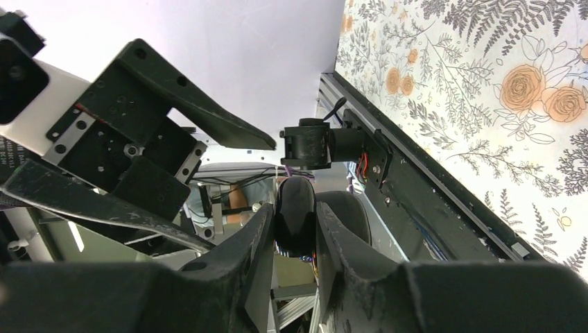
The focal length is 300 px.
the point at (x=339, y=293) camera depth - 71mm
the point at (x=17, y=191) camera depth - 164mm
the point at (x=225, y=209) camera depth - 965mm
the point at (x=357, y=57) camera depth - 581mm
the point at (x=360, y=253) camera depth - 81mm
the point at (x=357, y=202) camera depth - 173mm
